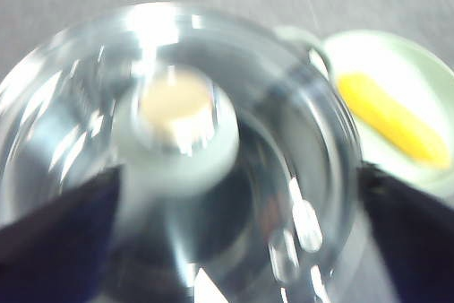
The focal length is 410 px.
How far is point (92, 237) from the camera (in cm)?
9.0
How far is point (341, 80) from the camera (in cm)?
43.8
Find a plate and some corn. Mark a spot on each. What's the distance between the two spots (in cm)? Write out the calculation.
Plate: at (418, 80), depth ~ 48.4 cm
Corn: at (398, 125), depth ~ 41.4 cm
Gap in the image plane ~ 6.9 cm
Depth gap = 48.4 - 41.4 = 7.0 cm
Distance = sqrt(gap in the image plane**2 + depth gap**2) = sqrt(6.9**2 + 7.0**2) = 9.8 cm
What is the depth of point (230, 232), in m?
0.289
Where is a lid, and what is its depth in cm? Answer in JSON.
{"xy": [229, 137], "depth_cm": 22.8}
